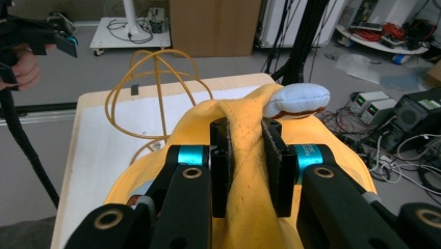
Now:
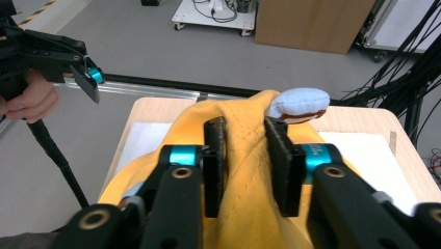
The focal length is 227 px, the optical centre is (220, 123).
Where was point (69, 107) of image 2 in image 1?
out of view
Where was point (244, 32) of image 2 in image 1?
[163, 49]
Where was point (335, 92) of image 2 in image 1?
hidden
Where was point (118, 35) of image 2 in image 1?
hidden
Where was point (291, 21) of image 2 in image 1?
[200, 34]
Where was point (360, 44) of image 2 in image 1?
[258, 46]
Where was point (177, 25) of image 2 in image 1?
[96, 51]
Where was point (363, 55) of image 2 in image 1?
[263, 54]
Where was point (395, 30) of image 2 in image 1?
hidden
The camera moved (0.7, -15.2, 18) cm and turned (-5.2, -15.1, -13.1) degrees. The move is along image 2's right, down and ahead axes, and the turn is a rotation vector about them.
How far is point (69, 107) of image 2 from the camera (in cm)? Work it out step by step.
Match in image 1: out of view, so can't triangulate
Depth by eye ~ 138.4 cm
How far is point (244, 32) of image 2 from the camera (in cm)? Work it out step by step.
Match in image 1: (163, 49)
Lens distortion: small
Without the rotation = (163, 49) rotated by (5.2, 15.1, 13.1) degrees = (243, 23)
Disparity in y = 23 - 32 = -9 px, too small to triangulate
Depth by eye ~ 180.6 cm
